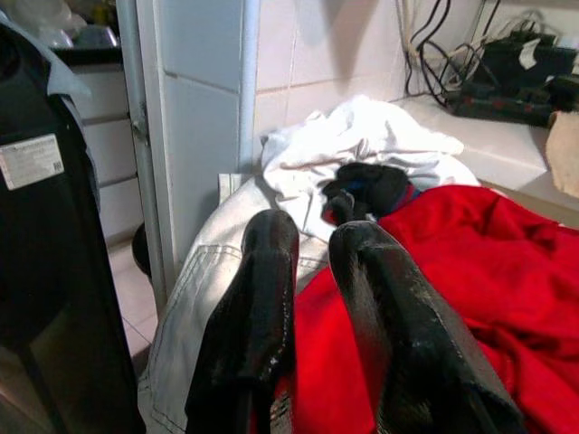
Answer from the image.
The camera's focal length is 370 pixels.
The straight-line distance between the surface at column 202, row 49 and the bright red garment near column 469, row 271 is thirty-three centimetres.
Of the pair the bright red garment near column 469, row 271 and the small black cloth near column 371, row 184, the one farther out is the small black cloth.
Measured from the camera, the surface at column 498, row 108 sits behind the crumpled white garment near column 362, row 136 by twenty-three centimetres.
